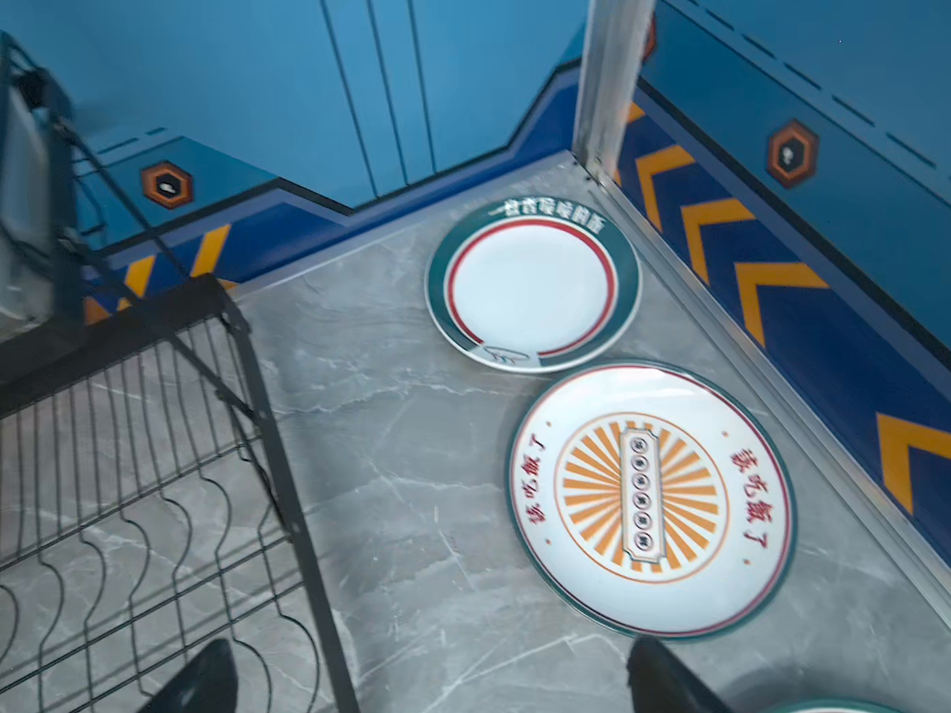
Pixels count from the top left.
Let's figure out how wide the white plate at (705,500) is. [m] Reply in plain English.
The white plate at (705,500) is approximately 0.197 meters in width.
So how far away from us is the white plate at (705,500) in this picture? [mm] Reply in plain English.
Relative to the camera, the white plate at (705,500) sits at a depth of 348 millimeters.
